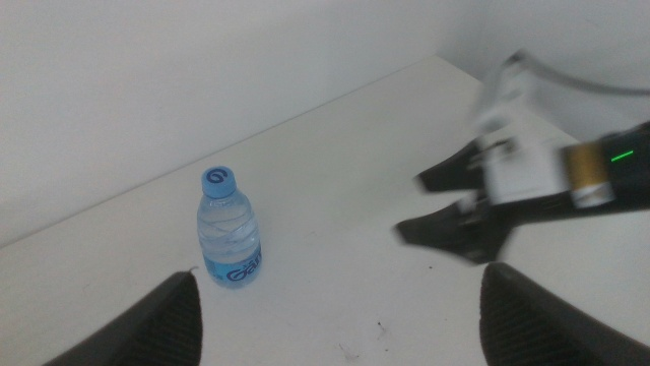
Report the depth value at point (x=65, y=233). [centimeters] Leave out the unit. 61.0
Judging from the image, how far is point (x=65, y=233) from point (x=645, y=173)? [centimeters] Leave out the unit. 63.5
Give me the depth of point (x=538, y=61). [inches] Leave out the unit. 34.8
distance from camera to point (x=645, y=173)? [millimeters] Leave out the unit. 301
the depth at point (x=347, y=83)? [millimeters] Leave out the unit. 824
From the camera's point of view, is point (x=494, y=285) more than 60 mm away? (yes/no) yes
